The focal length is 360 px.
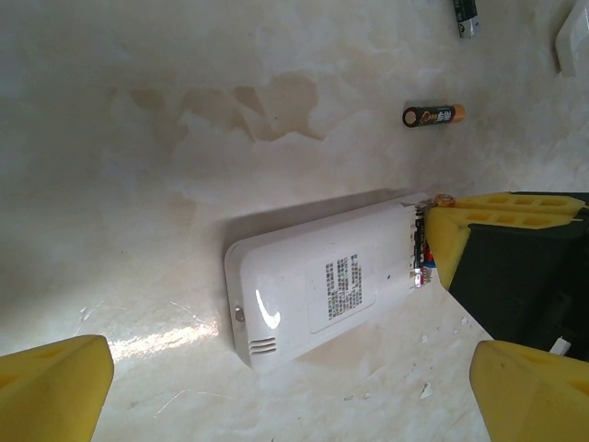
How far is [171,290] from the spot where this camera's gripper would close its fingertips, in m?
0.06

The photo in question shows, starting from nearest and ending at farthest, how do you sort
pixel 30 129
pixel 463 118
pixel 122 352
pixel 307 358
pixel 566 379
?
pixel 566 379 < pixel 30 129 < pixel 122 352 < pixel 307 358 < pixel 463 118

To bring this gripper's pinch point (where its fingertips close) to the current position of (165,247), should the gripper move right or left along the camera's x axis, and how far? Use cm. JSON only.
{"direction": "left", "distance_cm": 4.5}

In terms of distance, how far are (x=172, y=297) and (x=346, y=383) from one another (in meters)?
0.12

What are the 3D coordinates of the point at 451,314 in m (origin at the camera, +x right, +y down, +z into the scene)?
(0.114, 0.063, 0.251)

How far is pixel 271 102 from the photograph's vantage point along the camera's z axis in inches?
5.65

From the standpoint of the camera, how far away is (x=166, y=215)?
127 mm

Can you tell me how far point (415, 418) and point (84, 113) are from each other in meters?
0.26

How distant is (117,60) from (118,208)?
0.05 meters

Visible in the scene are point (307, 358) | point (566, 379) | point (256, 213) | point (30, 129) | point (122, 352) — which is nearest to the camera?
point (566, 379)

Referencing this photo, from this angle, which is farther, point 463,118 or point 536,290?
point 463,118

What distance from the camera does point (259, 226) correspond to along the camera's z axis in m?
0.15

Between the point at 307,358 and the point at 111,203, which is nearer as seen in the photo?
the point at 111,203

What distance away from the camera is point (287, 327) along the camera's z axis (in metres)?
0.14

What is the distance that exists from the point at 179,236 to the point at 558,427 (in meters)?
0.12

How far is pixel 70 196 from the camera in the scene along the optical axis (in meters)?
0.11

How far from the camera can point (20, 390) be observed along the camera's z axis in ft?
0.21

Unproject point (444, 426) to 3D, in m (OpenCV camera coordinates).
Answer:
(0.120, 0.155, 0.273)

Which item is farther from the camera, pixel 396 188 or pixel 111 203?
pixel 396 188

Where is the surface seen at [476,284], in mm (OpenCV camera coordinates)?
(83, 26, 159)

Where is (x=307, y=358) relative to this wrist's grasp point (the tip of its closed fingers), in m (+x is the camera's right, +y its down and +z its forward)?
(0.009, 0.032, 0.084)

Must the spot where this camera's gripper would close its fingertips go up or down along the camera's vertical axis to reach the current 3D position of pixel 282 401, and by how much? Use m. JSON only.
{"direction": "down", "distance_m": 0.051}

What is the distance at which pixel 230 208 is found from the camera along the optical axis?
141mm

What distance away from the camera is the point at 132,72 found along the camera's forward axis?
0.372 ft

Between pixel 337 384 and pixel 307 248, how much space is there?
0.308ft

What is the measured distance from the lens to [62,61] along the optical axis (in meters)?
0.10

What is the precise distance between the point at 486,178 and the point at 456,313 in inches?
3.81
